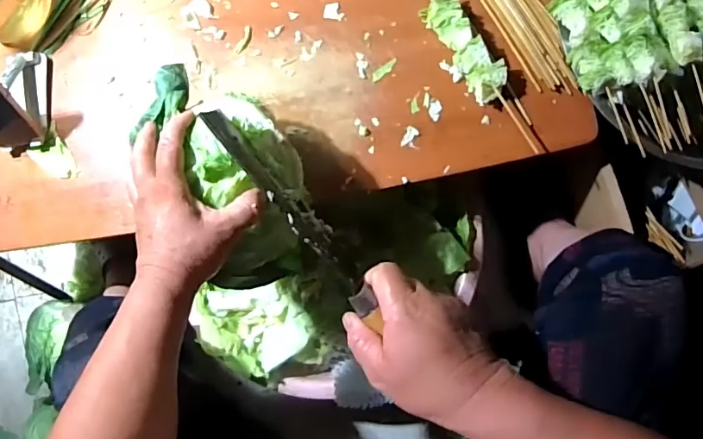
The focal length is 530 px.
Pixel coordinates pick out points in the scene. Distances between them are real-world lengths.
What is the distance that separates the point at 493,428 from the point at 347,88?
1.254 feet

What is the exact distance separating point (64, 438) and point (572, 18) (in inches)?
23.88

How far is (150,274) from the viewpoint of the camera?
38.8 centimetres

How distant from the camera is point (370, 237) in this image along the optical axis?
675 mm

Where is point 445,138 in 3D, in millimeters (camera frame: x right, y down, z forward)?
(101, -85, 561)

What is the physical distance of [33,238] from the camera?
576mm

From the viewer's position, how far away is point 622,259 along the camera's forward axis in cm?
39.8

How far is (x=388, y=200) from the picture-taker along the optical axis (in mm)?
680

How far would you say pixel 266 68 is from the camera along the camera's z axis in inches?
22.22

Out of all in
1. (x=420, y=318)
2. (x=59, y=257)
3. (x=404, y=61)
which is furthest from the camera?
(x=59, y=257)

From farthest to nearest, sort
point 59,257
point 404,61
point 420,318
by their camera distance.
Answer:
point 59,257 → point 404,61 → point 420,318

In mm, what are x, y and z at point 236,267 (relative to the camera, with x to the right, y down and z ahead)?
(-104, 46, 480)

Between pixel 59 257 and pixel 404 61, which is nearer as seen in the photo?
pixel 404 61

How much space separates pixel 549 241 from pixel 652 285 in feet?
1.212

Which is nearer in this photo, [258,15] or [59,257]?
[258,15]

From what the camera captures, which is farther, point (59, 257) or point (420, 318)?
point (59, 257)

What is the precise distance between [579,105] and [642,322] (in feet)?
0.961

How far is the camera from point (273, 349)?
64.6 cm

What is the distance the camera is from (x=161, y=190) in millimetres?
400

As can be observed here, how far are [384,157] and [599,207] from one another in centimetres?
31.3

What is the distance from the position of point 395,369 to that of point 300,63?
0.357 meters

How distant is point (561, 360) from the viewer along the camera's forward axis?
394 millimetres

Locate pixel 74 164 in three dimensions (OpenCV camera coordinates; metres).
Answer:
(-0.332, -0.056, 0.576)
